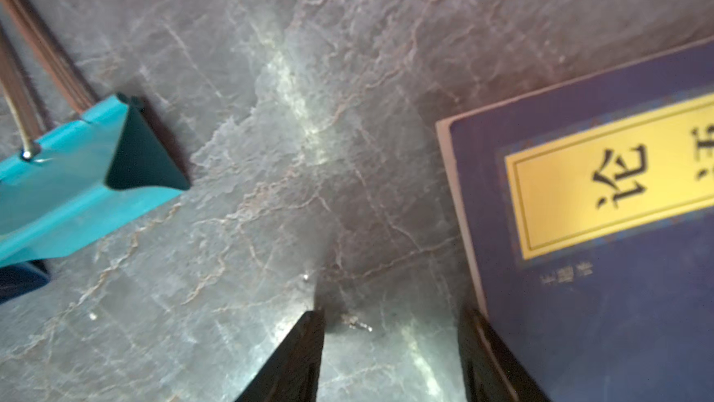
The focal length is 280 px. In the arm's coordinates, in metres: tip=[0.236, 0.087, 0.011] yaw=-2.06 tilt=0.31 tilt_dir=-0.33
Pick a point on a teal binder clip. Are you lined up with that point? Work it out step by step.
Teal binder clip: pixel (76, 168)
Going straight down, the gripper lands at: (389, 318)
Gap right in the image ≈ -0.090 m
Gap up in the image ≈ 0.052 m
Image right, in the arm's axes = (cos(yaw), sin(yaw)) = (cos(-2.06), sin(-2.06)) = (-0.470, -0.883)
Image up, in the arm's axes = (-sin(yaw), cos(yaw)) = (0.883, -0.470)
Move = gap right * image right + gap up * image up = -0.090 * (-0.470, -0.883) + 0.052 * (0.883, -0.470) = (0.088, 0.055) m
Goal = tip + move = (0.236, 0.087) + (0.088, 0.055) = (0.324, 0.142) m
Distance to move = sqrt(0.088^2 + 0.055^2) = 0.104 m
Lined up (within 0.02 m)? 0.104 >= 0.02, so no
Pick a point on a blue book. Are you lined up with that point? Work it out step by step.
Blue book: pixel (636, 228)
Going straight down, the gripper lands at: (389, 318)
Gap right in the image ≈ 0.070 m
Gap up in the image ≈ 0.038 m
Image right, in the arm's axes = (cos(yaw), sin(yaw)) = (cos(-2.06), sin(-2.06)) = (-0.470, -0.883)
Image up, in the arm's axes = (-sin(yaw), cos(yaw)) = (0.883, -0.470)
Move = gap right * image right + gap up * image up = 0.070 * (-0.470, -0.883) + 0.038 * (0.883, -0.470) = (0.001, -0.080) m
Goal = tip + move = (0.236, 0.087) + (0.001, -0.080) = (0.237, 0.007) m
Distance to move = sqrt(0.001^2 + (-0.080)^2) = 0.080 m
Lined up (within 0.02 m)? 0.080 >= 0.02, so no
